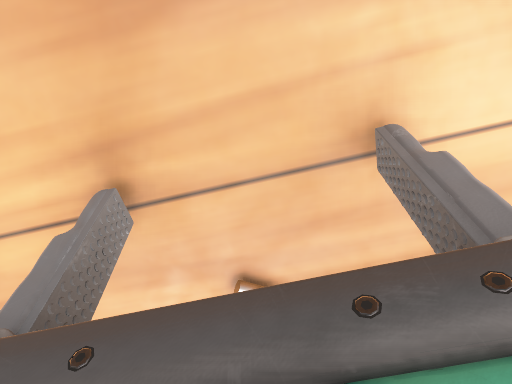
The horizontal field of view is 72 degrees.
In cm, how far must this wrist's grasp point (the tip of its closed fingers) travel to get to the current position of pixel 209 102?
3.5

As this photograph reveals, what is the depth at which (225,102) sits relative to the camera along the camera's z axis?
0.14 metres

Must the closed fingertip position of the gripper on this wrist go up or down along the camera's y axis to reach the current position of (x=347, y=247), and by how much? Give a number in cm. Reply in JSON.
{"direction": "down", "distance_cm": 3.5}

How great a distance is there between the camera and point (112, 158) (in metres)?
0.16

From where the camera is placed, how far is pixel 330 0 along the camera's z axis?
0.13 m

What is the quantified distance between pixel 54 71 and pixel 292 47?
0.302ft

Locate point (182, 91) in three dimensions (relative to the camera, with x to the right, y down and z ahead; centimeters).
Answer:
(-3.0, -4.0, 14.2)

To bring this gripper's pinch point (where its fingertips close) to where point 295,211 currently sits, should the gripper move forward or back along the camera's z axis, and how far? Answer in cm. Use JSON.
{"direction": "forward", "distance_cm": 2.2}

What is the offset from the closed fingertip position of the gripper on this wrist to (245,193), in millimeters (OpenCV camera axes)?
(-1, 7, 15)

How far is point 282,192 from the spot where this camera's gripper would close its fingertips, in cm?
2.4

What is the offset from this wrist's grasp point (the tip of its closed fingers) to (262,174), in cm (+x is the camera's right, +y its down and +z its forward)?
(0.7, -0.2, 1.0)

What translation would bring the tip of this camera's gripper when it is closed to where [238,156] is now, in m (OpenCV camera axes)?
(-0.004, -0.010, 0.005)

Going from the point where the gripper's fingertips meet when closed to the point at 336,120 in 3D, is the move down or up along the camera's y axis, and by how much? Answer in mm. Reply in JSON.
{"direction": "up", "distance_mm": 25}

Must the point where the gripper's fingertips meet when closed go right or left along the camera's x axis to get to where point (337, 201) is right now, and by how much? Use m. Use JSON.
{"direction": "right", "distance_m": 0.044}

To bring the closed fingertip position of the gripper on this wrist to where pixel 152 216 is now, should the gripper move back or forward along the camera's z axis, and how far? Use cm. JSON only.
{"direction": "forward", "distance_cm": 2.0}

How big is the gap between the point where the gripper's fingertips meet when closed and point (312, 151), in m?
0.03

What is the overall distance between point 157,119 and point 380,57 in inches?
3.66

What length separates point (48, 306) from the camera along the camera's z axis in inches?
3.89

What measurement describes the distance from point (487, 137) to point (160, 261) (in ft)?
0.55

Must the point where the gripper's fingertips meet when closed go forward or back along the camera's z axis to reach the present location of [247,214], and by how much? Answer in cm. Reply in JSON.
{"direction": "forward", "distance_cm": 2.2}
